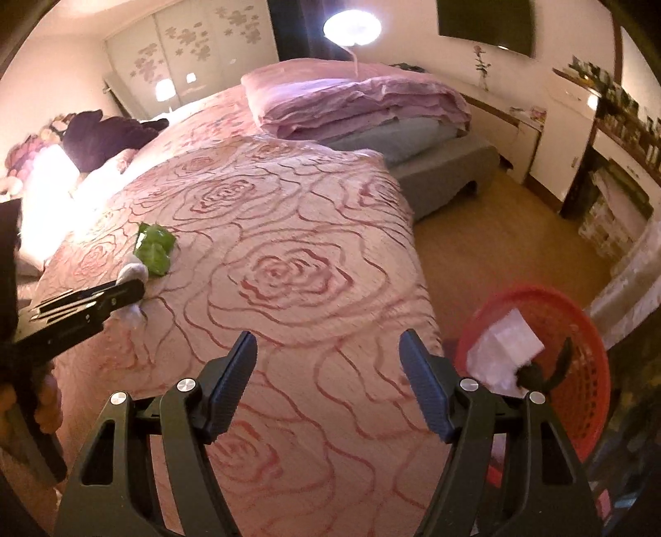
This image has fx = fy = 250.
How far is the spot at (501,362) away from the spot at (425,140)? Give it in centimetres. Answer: ~91.8 cm
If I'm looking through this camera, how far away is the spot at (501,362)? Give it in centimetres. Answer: ~20.1 cm
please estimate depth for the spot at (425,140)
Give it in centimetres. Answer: ~85.4 cm
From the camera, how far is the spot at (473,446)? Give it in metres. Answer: ~0.045 m
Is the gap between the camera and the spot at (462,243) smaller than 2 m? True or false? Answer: True
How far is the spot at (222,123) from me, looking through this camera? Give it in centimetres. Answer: ~92.9 cm
